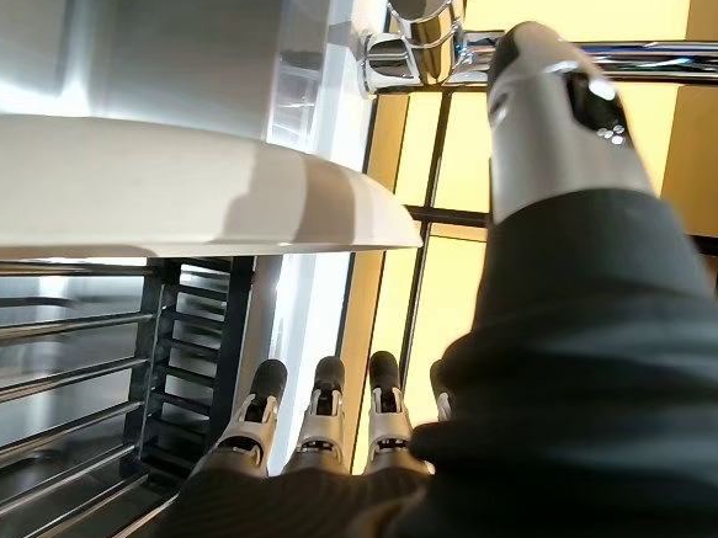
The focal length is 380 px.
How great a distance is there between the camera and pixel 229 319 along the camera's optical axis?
263 mm

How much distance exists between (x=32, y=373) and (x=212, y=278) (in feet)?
0.37

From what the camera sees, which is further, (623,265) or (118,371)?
(118,371)

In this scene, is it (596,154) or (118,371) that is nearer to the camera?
(596,154)

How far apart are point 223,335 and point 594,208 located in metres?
0.25

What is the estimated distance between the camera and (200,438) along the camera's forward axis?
10.60 inches

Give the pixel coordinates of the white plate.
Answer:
[186,195]

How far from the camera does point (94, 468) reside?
24.1 cm

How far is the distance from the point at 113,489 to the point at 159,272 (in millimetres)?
142

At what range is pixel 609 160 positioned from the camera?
58 millimetres

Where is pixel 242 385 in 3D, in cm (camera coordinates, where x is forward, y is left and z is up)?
(26.5, 8.2, -8.2)

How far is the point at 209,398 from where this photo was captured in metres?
0.27

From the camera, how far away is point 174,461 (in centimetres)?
26.7

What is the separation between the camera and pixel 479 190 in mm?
378

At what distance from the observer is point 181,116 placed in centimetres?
30.0

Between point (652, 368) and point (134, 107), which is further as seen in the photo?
point (134, 107)

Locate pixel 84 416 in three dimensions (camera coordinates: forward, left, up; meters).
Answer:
(0.248, 0.181, -0.098)
